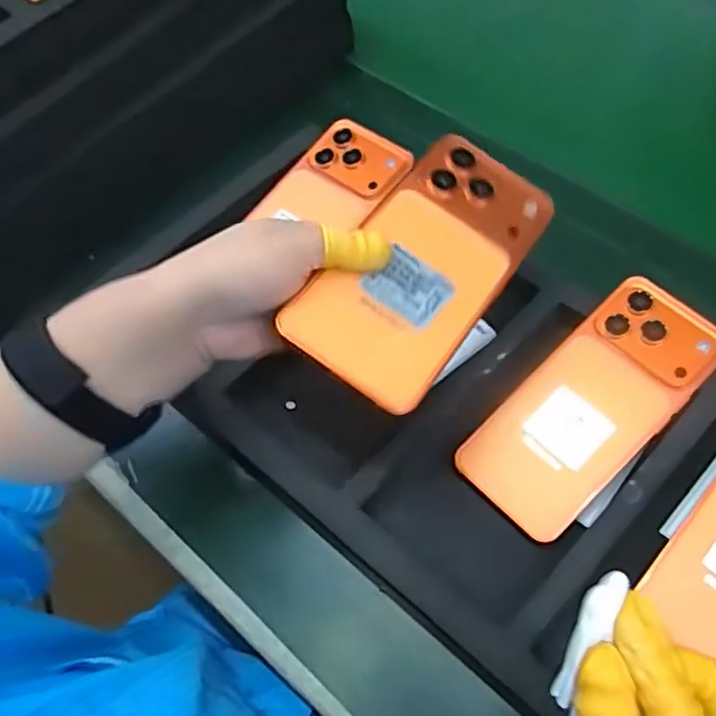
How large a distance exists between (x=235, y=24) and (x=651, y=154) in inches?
21.52

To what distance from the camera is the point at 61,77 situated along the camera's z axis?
467 mm

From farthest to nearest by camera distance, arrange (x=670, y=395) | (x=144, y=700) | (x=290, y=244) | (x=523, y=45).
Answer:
(x=523, y=45) → (x=670, y=395) → (x=290, y=244) → (x=144, y=700)

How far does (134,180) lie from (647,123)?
62.3cm

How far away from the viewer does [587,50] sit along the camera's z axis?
2.528ft

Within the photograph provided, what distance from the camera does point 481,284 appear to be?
1.036ft

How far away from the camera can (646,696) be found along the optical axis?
0.16 meters

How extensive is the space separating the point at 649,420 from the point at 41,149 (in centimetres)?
43.0

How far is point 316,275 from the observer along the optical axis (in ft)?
1.01

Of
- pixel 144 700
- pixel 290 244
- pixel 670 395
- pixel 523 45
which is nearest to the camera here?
pixel 144 700

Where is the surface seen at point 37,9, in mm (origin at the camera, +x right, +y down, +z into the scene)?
(-196, -214, 465)

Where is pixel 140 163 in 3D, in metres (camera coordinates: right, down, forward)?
(-0.152, -0.135, 0.505)

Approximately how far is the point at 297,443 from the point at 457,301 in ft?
0.44

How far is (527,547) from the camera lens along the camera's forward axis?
12.24 inches

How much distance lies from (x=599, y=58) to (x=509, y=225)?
1.847 feet

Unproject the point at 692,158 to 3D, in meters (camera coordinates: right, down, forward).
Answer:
(0.431, -0.252, 0.775)

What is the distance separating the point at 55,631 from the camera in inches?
10.55

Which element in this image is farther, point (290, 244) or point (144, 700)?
point (290, 244)

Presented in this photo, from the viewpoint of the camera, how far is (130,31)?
1.583ft

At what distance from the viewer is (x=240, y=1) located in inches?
20.31

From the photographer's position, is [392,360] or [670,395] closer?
[392,360]

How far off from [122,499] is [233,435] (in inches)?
3.36
